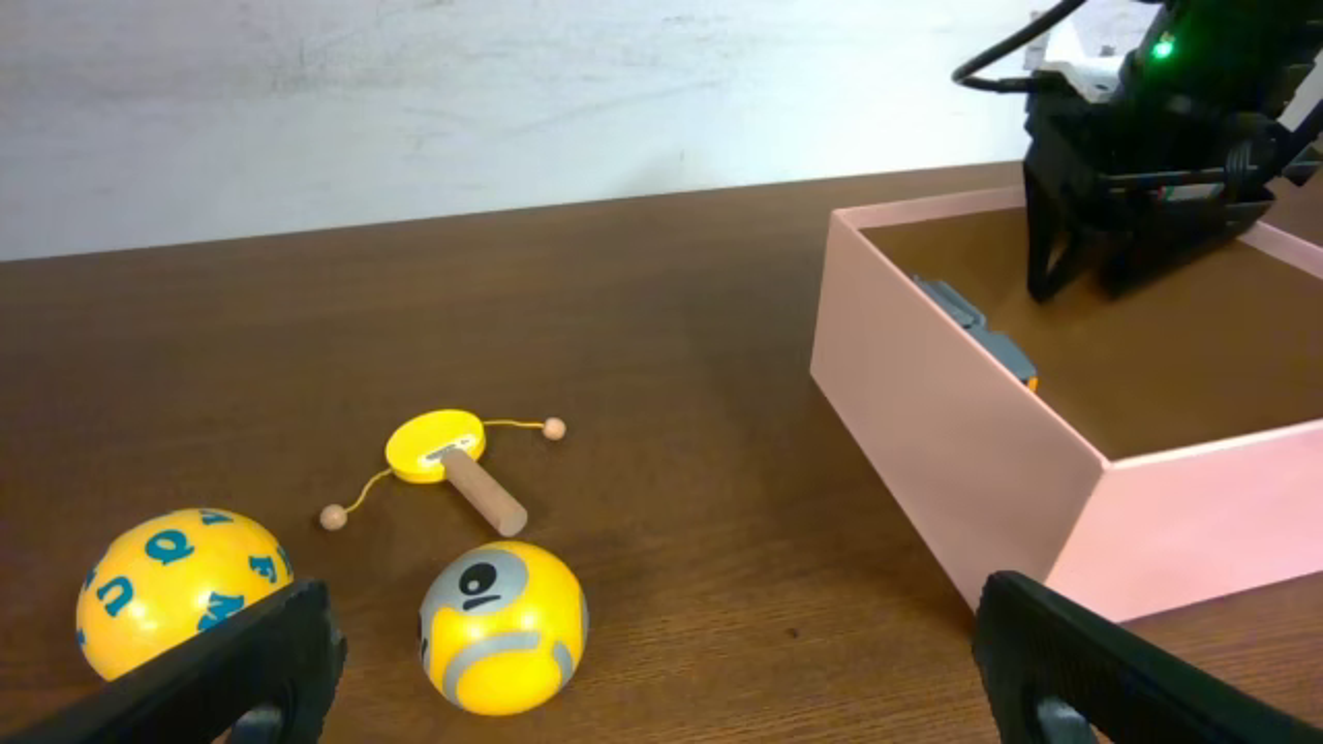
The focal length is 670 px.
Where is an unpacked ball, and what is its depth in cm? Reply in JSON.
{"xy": [503, 618], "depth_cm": 21.1}
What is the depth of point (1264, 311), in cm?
29.4
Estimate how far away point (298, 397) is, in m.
0.39
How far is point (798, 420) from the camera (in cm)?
36.5
